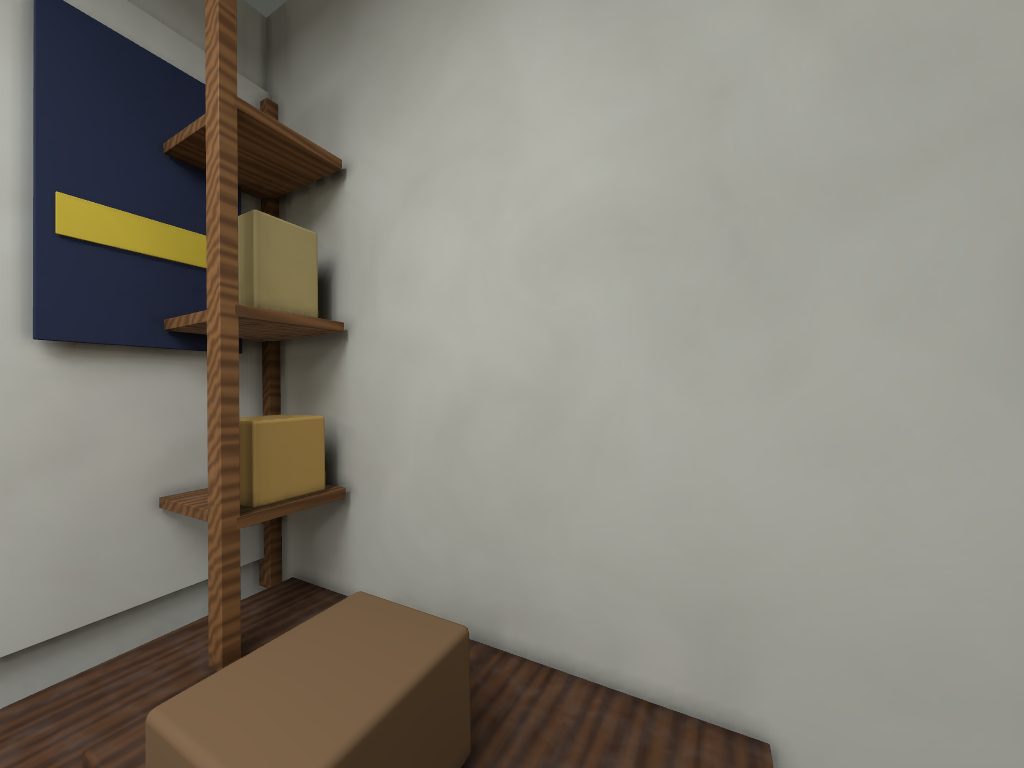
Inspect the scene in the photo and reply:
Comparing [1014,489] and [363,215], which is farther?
[363,215]

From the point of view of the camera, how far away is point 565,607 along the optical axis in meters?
0.84

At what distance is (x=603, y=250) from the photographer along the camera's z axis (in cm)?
80.6

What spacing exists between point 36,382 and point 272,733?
101.7 centimetres

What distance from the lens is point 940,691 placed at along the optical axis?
0.56m

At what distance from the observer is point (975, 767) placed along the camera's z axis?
54.8 centimetres

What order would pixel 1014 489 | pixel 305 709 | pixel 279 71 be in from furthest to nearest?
pixel 279 71
pixel 1014 489
pixel 305 709

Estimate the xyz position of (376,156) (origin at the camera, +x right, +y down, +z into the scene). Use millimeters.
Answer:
(-401, -673, 1126)

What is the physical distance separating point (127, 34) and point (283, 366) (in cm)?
97.3

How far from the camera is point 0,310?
0.84 m

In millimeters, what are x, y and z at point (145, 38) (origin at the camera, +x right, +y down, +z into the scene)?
(-1032, -973, 1072)

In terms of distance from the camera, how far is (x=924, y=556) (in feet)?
1.88

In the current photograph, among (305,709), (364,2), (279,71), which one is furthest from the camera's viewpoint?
(279,71)

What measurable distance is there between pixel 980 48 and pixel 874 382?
1.626 ft

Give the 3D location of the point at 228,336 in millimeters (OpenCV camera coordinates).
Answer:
(-657, -110, 882)

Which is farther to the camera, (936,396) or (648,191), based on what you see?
(648,191)

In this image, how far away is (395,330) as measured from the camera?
1.09 meters

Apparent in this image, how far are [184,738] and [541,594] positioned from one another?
0.62 m

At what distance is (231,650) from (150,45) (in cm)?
163.2

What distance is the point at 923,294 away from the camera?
0.58 metres

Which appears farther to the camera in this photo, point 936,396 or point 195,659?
point 195,659

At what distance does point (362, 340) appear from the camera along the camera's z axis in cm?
114.9

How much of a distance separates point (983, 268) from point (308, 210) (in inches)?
62.87
